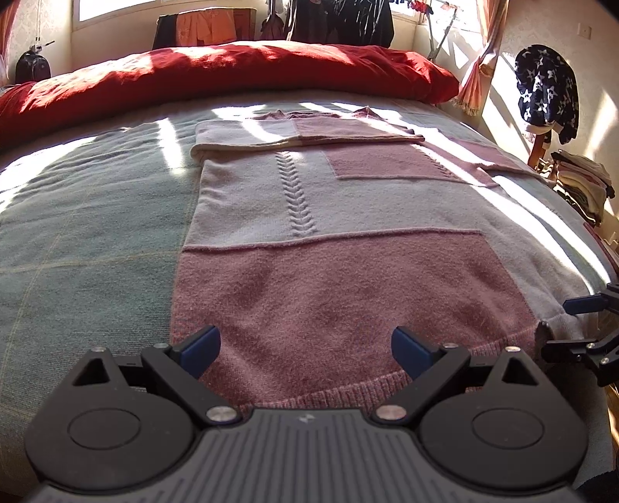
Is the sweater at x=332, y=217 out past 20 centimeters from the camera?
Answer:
Yes.
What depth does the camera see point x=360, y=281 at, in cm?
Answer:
It's roughly 21.0 centimeters from the lens.
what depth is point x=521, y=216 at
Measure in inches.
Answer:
12.5 inches from the camera.
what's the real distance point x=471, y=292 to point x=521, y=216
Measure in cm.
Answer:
About 21.8 centimeters apart.
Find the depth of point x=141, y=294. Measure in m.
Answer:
I'd estimate 0.187 meters.
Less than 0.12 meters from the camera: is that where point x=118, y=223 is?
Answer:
No.
